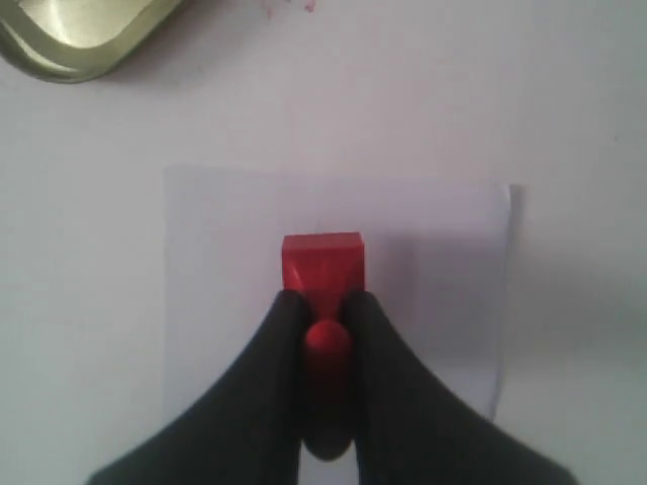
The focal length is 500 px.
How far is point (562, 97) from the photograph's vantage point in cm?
15.7

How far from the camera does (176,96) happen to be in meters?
0.161

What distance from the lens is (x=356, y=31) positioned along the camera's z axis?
0.514ft

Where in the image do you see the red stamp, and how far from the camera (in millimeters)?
(321, 261), 117 millimeters

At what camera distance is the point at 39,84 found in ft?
0.529

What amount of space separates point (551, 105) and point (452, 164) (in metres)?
0.035

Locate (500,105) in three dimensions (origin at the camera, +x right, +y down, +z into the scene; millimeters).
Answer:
(56, -36, 158)

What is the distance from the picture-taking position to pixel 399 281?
164mm

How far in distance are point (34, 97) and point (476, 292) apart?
0.156 meters

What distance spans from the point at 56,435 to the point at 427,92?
0.559 feet

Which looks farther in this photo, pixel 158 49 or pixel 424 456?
pixel 158 49

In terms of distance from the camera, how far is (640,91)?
15.6cm

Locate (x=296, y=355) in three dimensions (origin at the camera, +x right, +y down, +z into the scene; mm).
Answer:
(-5, 26, 98)

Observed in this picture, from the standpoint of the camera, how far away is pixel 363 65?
158mm

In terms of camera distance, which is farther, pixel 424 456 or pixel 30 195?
pixel 30 195

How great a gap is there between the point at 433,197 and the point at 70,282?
12.3 centimetres

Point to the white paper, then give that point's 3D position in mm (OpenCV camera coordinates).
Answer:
(435,263), at (37, 14, 163)

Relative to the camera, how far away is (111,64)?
0.152 metres

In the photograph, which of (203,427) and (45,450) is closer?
(203,427)
